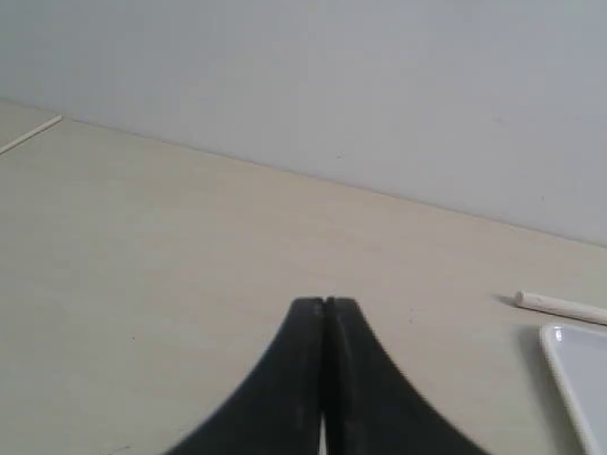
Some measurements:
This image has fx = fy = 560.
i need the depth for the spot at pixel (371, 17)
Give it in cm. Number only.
59.1
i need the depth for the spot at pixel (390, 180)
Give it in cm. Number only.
69.0
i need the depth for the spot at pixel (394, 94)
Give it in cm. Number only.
63.1
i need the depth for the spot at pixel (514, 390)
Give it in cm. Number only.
43.2
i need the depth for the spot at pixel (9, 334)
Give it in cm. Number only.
39.3
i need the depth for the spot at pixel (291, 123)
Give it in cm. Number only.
67.2
